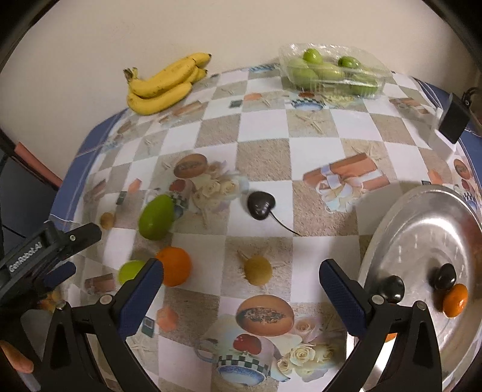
The oval green fruit at [157, 216] is at a depth of 7.4 inches.
Of the desk at [265, 157] and the orange at [174, 266], the lower depth value goes to the orange.
The distance separating the orange at [174, 266] and the small brownish fruit at [257, 270] is roughly 3.0 inches.
